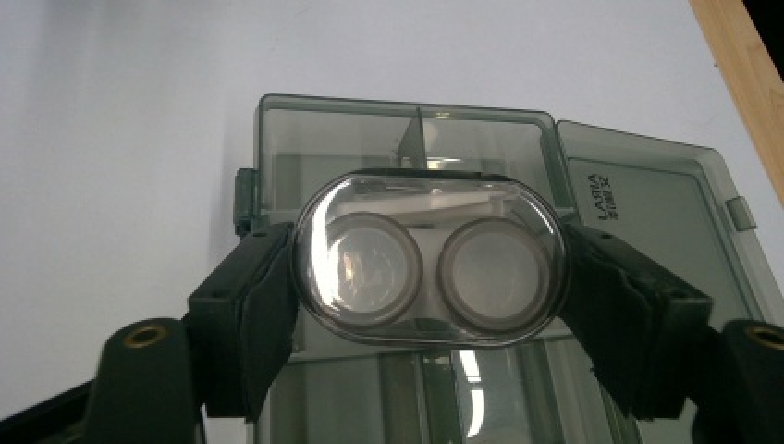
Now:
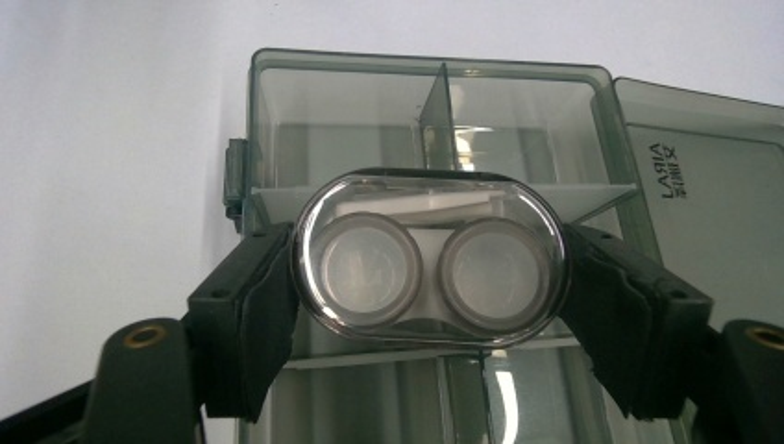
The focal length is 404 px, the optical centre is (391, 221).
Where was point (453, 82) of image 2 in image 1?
[426, 122]
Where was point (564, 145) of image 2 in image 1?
[520, 174]
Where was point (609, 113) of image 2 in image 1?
[553, 149]
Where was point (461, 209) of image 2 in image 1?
moved
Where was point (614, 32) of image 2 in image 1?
[561, 79]
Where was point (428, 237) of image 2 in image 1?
moved
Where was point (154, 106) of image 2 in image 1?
[164, 136]
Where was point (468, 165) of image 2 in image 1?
hidden
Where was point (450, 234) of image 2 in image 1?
moved
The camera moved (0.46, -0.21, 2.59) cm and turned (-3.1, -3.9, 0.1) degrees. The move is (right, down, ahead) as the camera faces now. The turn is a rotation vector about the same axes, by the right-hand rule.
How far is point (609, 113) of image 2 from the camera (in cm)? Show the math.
Match in image 1: (553, 149)
Lens distortion: small
Without the rotation = (553, 149) rotated by (3.1, 3.9, -0.1) degrees = (588, 123)
Parallax in x = 588 - 609 = -21 px
Pixels from centre = 588 - 391 = 197 px
Depth = (focal length * move right - pixels from centre * move ahead) / parallax = (404 * 0.46 - 197 * 2.59) / (-21) = (185.84 - 510.23) / (-21) = -324.39 / (-21) = 15.4 cm
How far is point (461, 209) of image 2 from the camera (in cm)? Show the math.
Match in image 1: it moved, so can't triangulate
Estimated depth: about 8.6 cm
